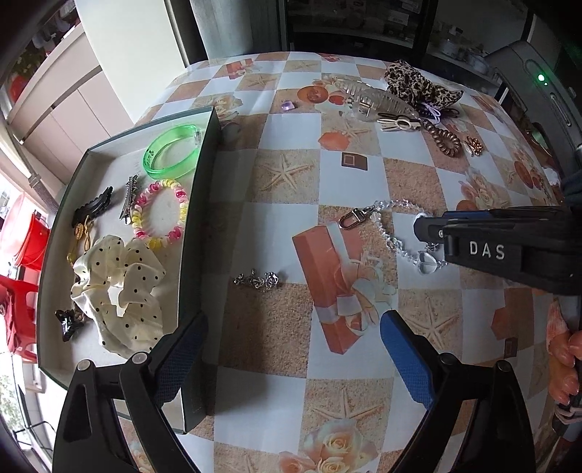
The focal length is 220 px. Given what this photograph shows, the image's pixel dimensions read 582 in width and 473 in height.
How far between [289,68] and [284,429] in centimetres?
45.1

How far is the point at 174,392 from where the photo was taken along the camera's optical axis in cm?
6.6

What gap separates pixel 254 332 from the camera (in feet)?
0.474

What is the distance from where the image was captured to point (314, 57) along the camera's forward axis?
303mm

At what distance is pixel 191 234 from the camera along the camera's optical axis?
0.146 m

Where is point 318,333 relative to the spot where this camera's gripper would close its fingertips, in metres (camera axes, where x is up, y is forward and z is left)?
(-0.022, 0.012, -0.017)

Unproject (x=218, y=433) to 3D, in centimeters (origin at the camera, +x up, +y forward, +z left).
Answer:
(-13.5, 11.5, 5.4)

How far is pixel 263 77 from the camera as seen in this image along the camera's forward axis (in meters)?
0.271

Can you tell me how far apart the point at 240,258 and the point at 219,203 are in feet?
0.182

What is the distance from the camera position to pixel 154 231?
0.559 ft

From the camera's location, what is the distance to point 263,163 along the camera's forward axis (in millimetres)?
198

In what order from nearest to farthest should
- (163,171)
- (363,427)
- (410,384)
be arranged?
(410,384)
(363,427)
(163,171)

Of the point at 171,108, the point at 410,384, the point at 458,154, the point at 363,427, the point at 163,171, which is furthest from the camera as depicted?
the point at 171,108

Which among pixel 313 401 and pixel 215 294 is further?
pixel 215 294

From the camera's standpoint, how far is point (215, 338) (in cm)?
14.3

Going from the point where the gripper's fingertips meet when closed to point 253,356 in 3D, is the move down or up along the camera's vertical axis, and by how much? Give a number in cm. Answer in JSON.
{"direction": "down", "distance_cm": 3.8}

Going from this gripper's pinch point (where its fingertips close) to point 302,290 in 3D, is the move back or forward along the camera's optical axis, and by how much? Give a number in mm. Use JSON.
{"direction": "forward", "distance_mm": 23}

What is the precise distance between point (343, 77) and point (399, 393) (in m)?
0.392

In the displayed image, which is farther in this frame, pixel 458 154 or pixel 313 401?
pixel 458 154

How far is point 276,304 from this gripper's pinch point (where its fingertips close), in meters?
0.024

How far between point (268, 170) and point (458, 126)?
0.286 meters

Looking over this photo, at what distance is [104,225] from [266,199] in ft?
0.580

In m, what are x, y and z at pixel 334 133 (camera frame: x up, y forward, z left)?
(0.120, 0.211, -0.042)

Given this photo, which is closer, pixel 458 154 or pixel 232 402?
pixel 232 402

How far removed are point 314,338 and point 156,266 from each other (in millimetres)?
129

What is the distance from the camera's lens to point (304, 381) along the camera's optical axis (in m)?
0.130

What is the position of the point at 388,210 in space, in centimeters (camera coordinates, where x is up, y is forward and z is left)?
(3.2, 17.5, -8.0)
